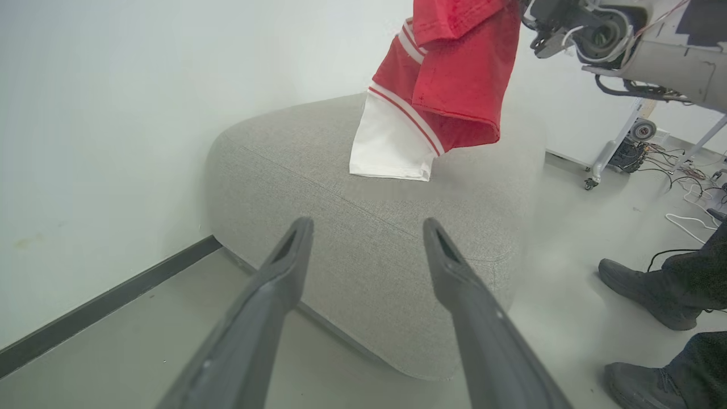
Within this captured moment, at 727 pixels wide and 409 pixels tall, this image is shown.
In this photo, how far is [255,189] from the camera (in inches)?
17.37

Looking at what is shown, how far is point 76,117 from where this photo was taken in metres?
0.355

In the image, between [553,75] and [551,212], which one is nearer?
[551,212]

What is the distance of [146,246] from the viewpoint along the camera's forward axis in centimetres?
53.0

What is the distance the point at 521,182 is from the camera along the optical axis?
1.583 feet

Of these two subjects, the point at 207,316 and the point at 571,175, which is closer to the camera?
the point at 207,316

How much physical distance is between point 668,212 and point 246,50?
6.727ft

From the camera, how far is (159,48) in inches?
15.80

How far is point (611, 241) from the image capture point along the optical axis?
1.043 m

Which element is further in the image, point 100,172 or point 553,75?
point 553,75

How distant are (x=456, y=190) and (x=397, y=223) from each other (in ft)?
0.378

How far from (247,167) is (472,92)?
1.131 ft

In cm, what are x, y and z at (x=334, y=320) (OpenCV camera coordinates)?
(-5.0, 18.1, 46.9)

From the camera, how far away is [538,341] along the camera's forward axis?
0.630 meters

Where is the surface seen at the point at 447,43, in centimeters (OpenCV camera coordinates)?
(9.5, -19.3, 30.5)

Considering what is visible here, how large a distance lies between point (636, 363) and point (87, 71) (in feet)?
3.923

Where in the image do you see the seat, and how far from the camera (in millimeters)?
[370, 227], 375 millimeters

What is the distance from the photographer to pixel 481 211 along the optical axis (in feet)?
1.276
